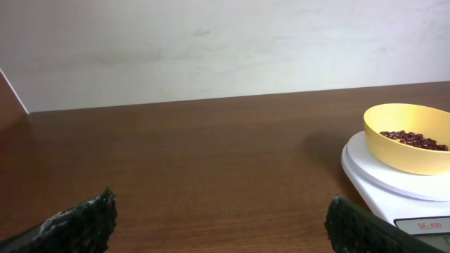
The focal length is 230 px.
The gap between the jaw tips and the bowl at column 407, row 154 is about 26.7 centimetres.
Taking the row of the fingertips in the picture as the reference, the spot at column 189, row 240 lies below it.
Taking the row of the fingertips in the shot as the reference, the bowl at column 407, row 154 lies above it.
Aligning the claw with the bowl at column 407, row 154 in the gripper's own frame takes 21.0 centimetres right and 7.1 centimetres down.
